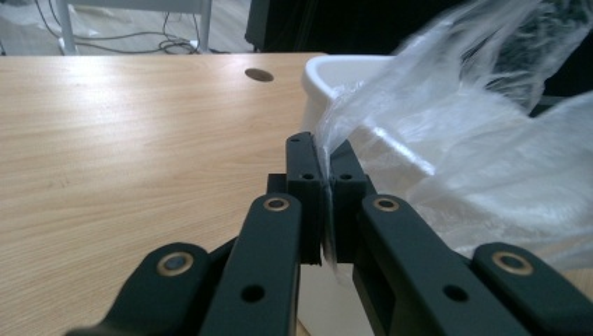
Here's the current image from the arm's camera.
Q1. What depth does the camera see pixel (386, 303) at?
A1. 7.0 cm

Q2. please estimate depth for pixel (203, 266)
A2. 6.0 cm

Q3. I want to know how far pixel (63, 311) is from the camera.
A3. 17.6 cm

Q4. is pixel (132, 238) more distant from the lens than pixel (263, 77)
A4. no

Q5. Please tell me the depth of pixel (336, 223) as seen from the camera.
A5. 8.7 cm

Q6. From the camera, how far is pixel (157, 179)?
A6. 27.1 cm

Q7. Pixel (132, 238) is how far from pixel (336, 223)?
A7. 19.3 cm

